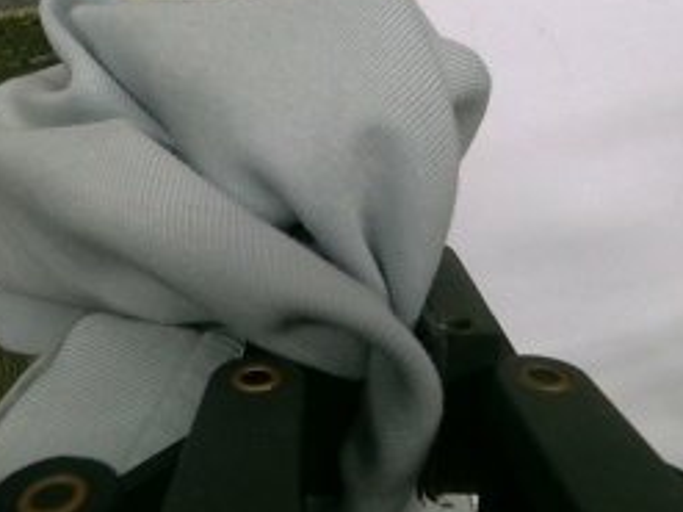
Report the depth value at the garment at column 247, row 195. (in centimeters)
8 centimeters.
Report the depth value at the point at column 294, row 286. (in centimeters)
7 centimeters.
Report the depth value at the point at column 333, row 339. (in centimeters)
8 centimeters.
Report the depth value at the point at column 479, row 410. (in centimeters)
8 centimeters.
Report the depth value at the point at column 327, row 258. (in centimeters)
8 centimeters.
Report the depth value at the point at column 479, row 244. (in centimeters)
45 centimeters.
